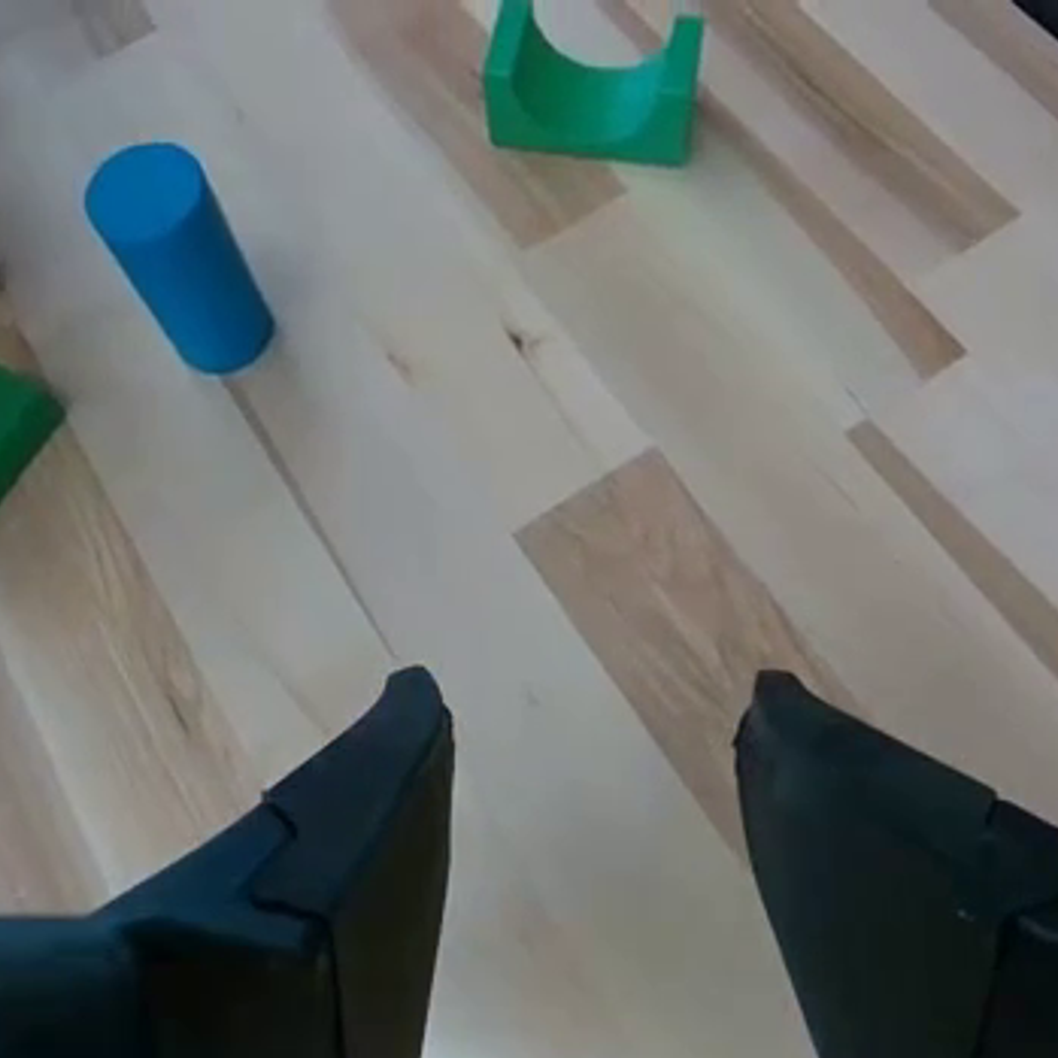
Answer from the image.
- Tell me which of the green arch block and the blue cylinder is more distant from the lens.
- the green arch block
- Would the blue cylinder make it through a 5 centimetres-wide passage?
- yes
- Need to know how long the blue cylinder is before moving on. No need to be exact. Don't use digits.
- six centimetres
